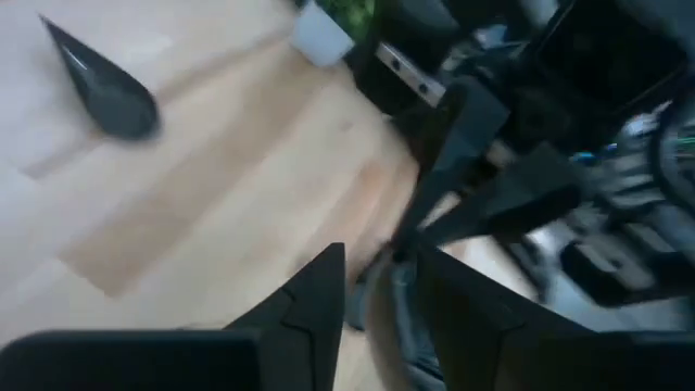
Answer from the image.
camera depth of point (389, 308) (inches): 14.9
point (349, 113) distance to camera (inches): 18.3
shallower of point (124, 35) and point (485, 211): point (485, 211)
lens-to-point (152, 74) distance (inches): 12.1
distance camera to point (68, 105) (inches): 10.1
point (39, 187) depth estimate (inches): 9.0
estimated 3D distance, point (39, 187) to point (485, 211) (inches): 10.8
